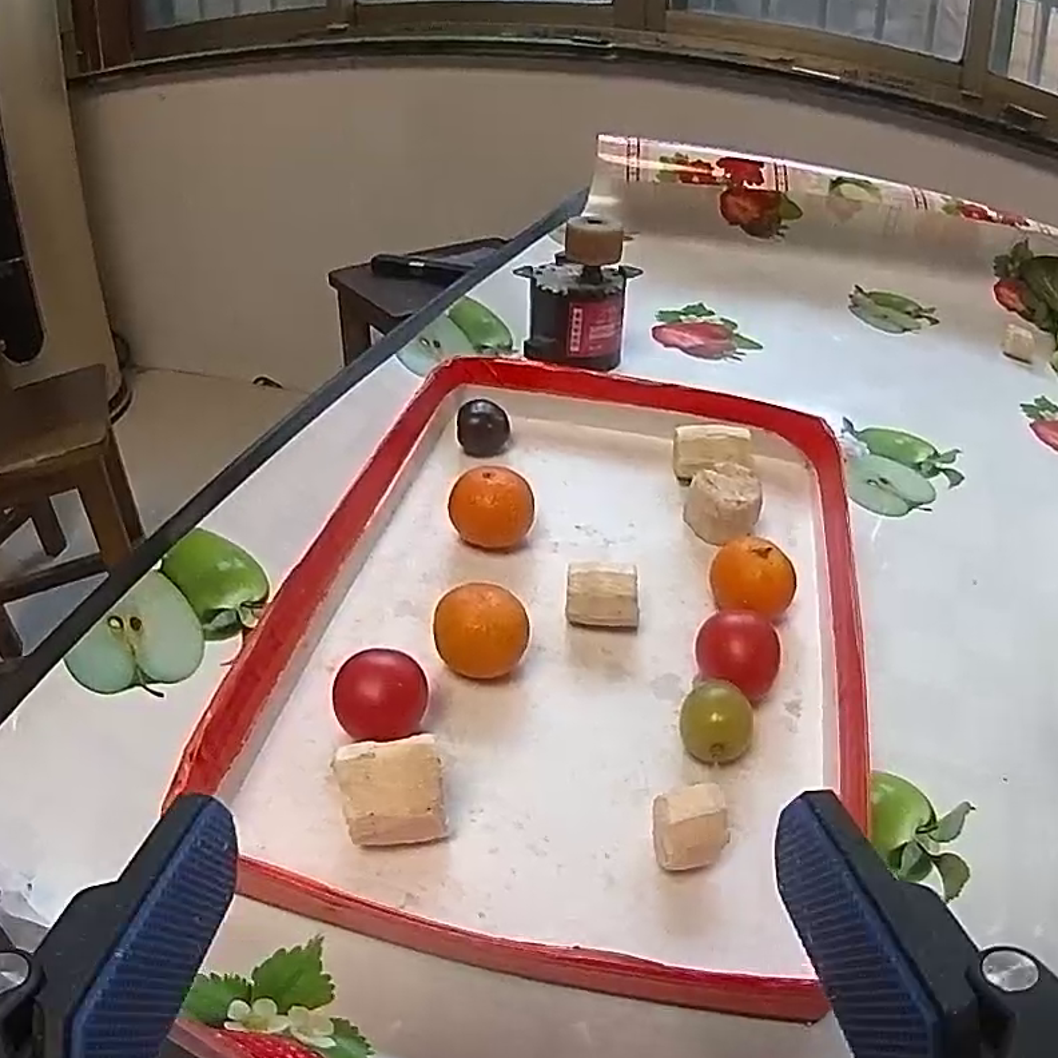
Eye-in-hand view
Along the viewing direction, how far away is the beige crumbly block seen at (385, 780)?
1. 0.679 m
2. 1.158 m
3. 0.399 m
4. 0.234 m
4. 0.234 m
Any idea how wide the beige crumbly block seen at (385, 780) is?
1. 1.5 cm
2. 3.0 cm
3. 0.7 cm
2. 3.0 cm
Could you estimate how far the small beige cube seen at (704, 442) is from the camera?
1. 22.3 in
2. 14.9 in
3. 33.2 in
2. 14.9 in
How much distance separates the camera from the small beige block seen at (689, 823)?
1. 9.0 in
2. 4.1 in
1. 9.0 in
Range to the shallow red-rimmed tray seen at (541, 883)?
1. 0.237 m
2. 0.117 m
1. 0.237 m
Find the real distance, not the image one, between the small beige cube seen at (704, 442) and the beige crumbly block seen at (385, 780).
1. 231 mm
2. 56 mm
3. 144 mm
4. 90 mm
1. 231 mm
